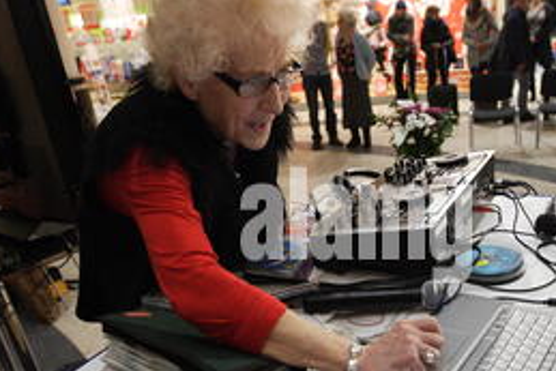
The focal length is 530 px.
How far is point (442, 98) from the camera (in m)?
4.426
